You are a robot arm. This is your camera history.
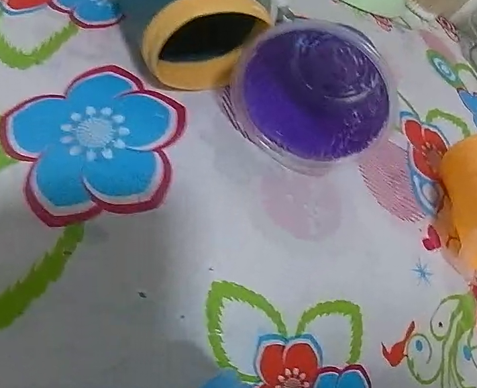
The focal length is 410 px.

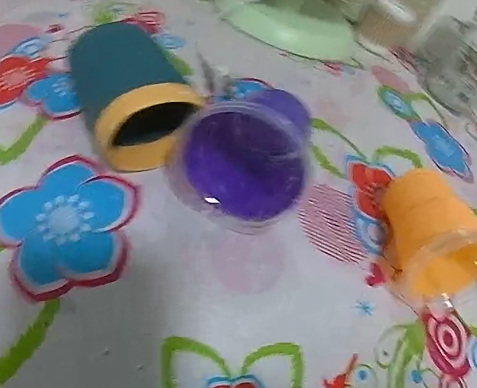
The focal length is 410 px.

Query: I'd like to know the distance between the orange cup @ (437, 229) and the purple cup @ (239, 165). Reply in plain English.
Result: 0.132 m or so.
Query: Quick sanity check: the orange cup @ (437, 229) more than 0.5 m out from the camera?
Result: No.
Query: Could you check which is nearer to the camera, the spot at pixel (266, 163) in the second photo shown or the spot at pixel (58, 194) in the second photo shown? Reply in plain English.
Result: The nearer one is the spot at pixel (58, 194) in the second photo shown.
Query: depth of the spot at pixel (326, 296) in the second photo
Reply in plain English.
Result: The spot at pixel (326, 296) in the second photo sits about 0.237 m away.
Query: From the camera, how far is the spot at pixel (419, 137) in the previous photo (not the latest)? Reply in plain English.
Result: Somewhere near 0.288 m.
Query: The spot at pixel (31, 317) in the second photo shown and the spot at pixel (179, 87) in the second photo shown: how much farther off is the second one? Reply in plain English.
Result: Estimated 0.051 m.
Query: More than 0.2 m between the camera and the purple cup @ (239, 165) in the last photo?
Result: Yes.
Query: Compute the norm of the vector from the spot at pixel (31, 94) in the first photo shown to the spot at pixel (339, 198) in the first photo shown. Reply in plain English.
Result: Estimated: 0.167 m.
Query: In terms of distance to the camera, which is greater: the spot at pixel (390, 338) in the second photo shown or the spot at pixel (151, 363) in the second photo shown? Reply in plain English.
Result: I'd go with the spot at pixel (390, 338) in the second photo shown.
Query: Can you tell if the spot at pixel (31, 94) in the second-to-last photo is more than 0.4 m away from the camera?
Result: No.
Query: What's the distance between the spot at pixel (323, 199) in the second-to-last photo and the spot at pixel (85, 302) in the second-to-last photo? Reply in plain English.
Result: Approximately 0.129 m.
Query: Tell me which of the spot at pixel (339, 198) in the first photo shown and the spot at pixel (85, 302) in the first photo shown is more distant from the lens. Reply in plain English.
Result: The spot at pixel (339, 198) in the first photo shown is the farther one.
